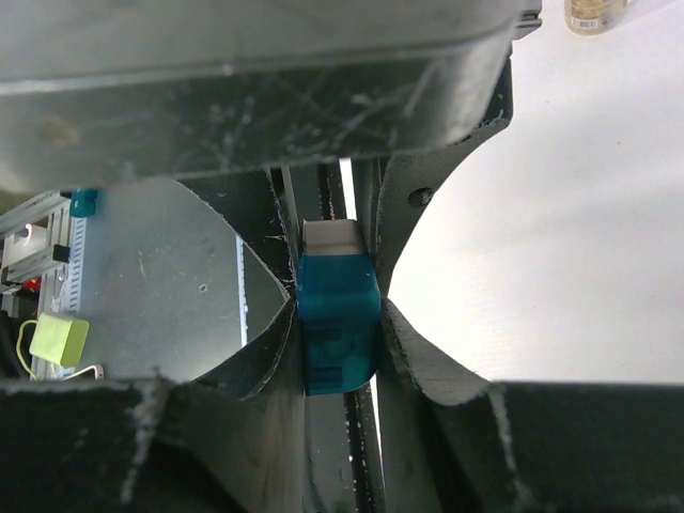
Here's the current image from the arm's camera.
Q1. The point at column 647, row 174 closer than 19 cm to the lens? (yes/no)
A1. No

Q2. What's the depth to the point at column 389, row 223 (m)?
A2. Roughly 0.128 m.

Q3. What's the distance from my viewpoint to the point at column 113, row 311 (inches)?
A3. 24.7 in, roughly.

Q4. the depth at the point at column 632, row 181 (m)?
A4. The point at column 632, row 181 sits about 0.347 m away.

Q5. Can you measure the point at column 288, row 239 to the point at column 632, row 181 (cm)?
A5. I get 34.4 cm.

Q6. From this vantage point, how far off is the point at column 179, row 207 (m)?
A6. The point at column 179, row 207 sits about 0.613 m away.

